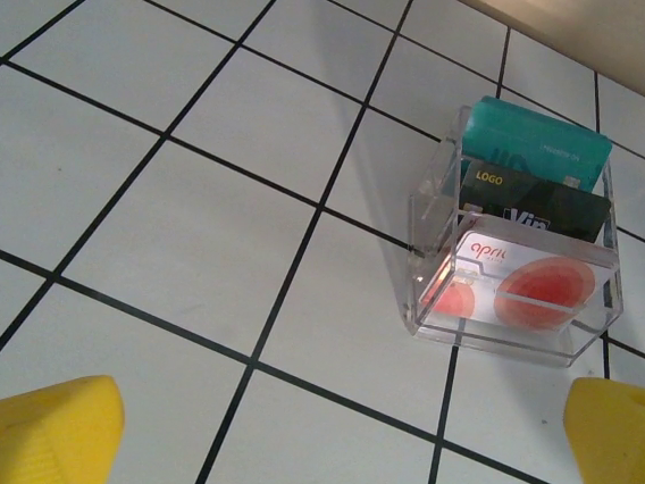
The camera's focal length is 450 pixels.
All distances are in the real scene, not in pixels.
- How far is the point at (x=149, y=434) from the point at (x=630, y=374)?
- ~28 centimeters
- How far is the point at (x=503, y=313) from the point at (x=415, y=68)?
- ~21 centimeters
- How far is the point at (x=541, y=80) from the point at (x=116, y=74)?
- ~35 centimeters
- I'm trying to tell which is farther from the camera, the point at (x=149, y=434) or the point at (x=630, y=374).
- The point at (x=630, y=374) is the more distant one.
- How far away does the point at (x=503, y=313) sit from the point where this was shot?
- The depth is 24 centimeters.
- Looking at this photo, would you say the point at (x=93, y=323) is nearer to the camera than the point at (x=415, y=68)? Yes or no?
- yes
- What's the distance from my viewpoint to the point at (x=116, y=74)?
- 27 centimeters or so.
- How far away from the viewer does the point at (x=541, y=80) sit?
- Approximately 40 centimeters.
